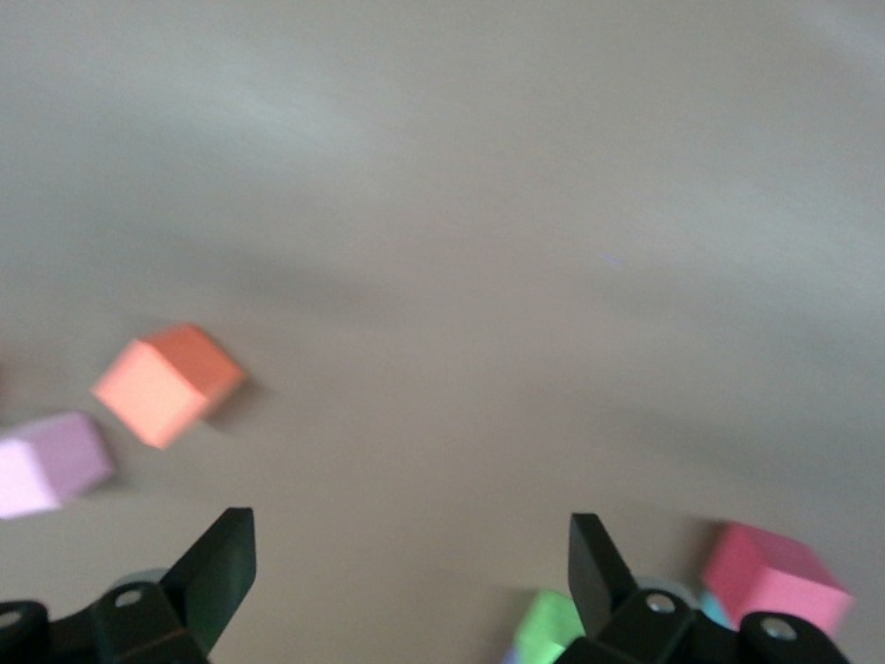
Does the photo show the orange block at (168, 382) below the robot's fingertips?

No.

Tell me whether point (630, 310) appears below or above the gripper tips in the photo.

Point (630, 310) appears above the gripper tips in the photo.

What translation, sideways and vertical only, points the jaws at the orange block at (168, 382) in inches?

The lateral and vertical move bringing the gripper in line with the orange block at (168, 382) is 7.6 inches to the left and 0.4 inches up.

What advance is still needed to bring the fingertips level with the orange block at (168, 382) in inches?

The forward distance from the fingertips along the approach axis to the orange block at (168, 382) is 8.9 inches.

